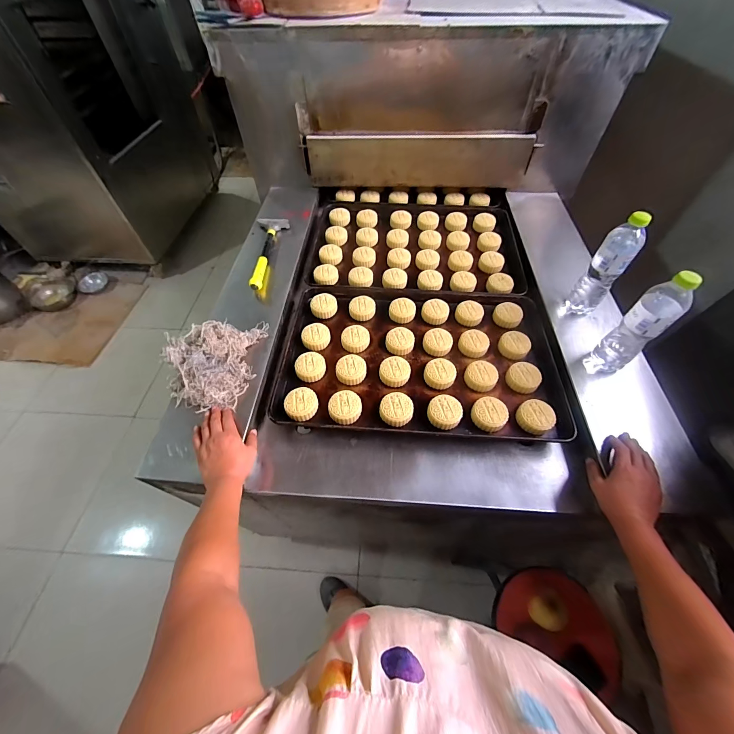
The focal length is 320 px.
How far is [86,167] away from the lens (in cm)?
163.6

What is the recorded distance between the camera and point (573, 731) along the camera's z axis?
227 millimetres

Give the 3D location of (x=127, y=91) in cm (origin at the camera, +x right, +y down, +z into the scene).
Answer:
(-140.8, -162.0, 186.5)

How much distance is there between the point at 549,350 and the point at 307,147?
917 mm

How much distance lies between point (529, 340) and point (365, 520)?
97.3 cm

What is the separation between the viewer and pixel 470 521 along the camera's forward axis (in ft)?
4.160

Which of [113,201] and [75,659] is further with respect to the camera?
[113,201]

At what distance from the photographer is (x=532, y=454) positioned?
63.1 centimetres

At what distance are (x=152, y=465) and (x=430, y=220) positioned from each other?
0.970 m

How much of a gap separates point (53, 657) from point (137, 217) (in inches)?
84.77

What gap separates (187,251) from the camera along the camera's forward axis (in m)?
2.255

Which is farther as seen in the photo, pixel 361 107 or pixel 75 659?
pixel 75 659

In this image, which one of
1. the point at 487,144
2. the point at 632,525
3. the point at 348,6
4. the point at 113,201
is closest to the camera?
the point at 632,525

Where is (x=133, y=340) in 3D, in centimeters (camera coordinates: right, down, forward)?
(-128.4, -14.6, 174.2)

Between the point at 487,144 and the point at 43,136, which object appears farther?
the point at 43,136

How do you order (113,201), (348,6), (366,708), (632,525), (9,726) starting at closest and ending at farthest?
1. (366,708)
2. (632,525)
3. (348,6)
4. (9,726)
5. (113,201)

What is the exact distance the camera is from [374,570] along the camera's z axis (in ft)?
4.096

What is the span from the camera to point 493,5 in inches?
34.34

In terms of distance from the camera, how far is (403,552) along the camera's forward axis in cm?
127.5

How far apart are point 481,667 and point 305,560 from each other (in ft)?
3.743

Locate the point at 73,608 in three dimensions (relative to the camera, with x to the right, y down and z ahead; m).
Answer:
(-1.159, 0.956, 1.252)

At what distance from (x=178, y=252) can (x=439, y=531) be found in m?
2.399

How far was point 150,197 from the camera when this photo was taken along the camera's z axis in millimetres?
2026
